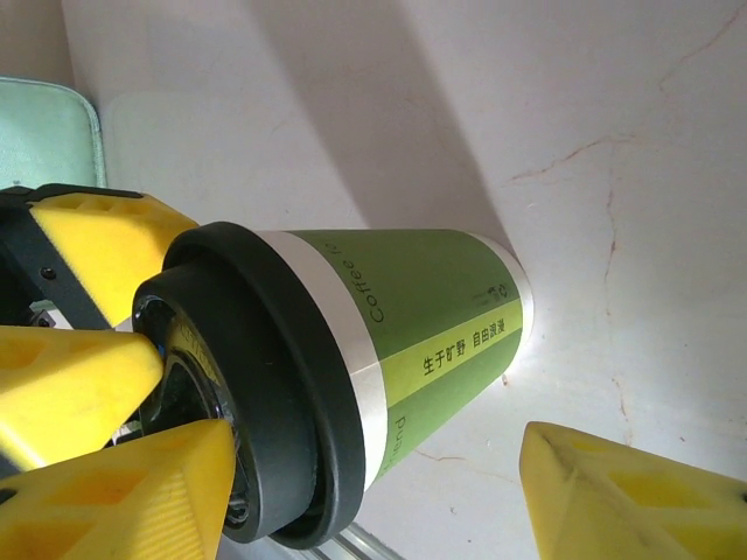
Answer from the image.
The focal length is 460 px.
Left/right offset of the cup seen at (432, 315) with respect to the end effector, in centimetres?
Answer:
right: 1.5 cm
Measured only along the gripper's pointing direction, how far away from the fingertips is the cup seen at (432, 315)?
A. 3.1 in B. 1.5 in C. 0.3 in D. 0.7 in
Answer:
B
